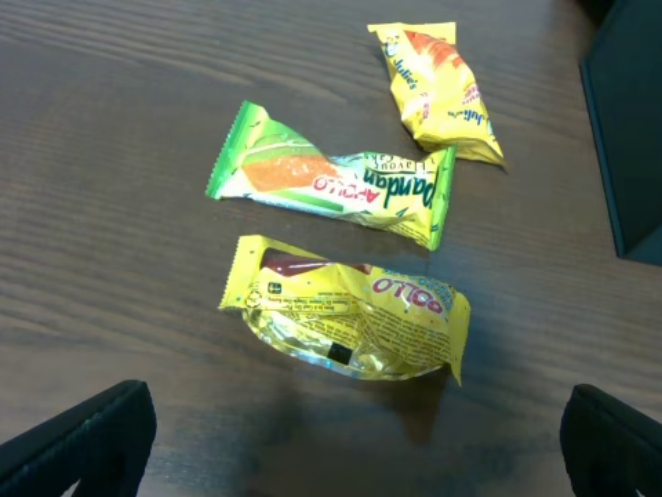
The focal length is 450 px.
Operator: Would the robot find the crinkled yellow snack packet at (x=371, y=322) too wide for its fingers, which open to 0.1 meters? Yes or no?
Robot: no
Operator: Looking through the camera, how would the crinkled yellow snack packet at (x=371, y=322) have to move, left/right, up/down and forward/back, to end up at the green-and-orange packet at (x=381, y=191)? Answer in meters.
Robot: right: 0.006 meters, then up: 0.059 meters, then forward: 0.040 meters
